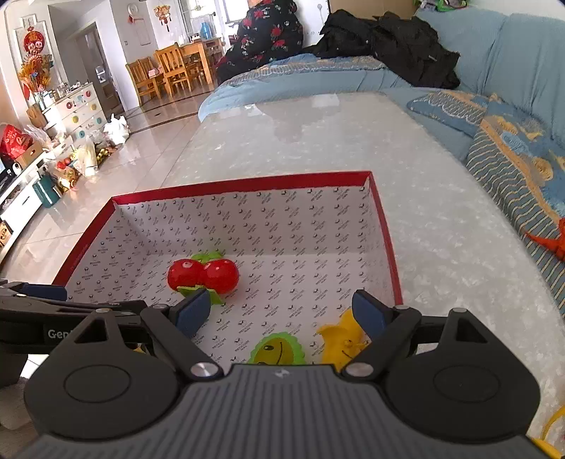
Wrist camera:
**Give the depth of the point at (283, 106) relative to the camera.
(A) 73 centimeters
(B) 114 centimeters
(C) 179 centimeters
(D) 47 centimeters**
(A)

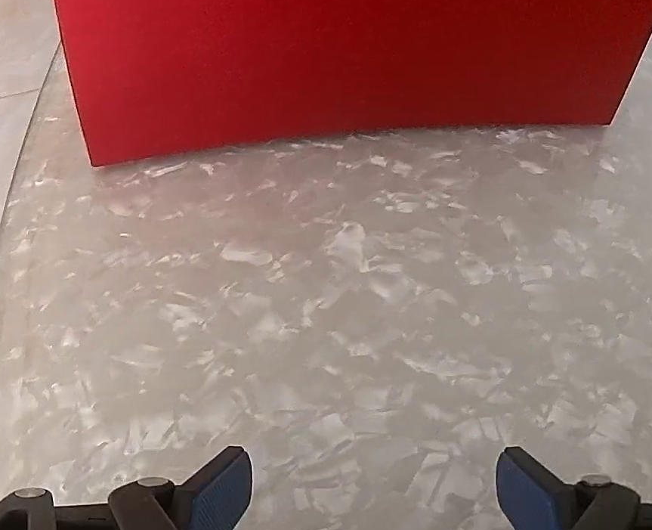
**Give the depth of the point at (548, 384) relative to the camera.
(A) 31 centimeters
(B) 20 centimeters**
(B)

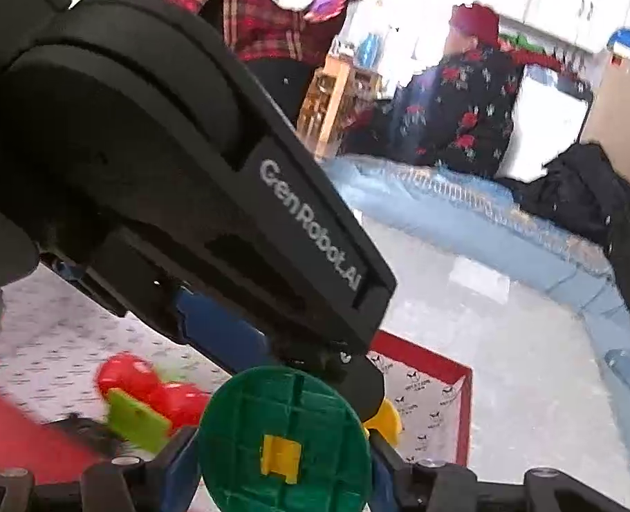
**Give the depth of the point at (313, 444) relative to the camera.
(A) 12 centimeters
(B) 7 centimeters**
(A)

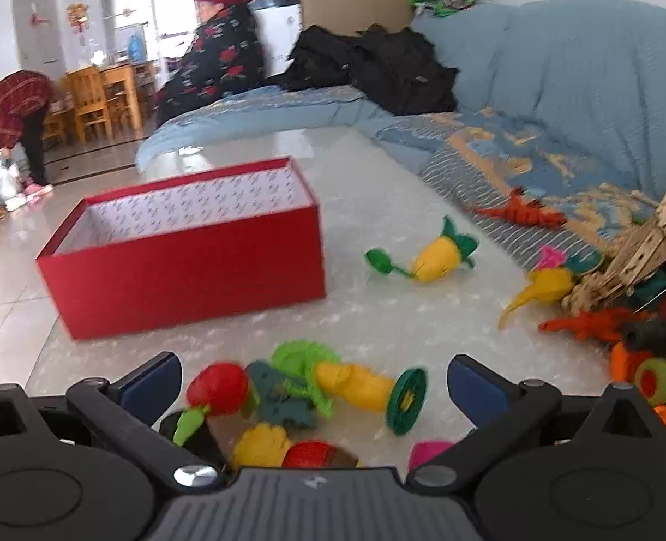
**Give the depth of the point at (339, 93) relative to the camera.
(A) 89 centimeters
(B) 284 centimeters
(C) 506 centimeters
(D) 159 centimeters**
(D)

